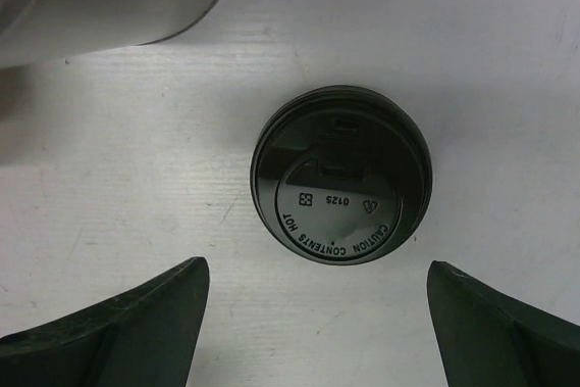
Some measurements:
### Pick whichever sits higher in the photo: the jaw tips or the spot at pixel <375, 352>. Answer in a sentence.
The jaw tips are higher in the photo.

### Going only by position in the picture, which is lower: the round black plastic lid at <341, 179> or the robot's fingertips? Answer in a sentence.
The robot's fingertips are lower in the picture.

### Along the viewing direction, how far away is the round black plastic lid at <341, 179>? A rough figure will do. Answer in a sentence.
The round black plastic lid at <341, 179> sits 7 inches from the camera.

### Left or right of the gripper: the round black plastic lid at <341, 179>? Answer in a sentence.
In the photo, the round black plastic lid at <341, 179> is found to the right of the gripper.

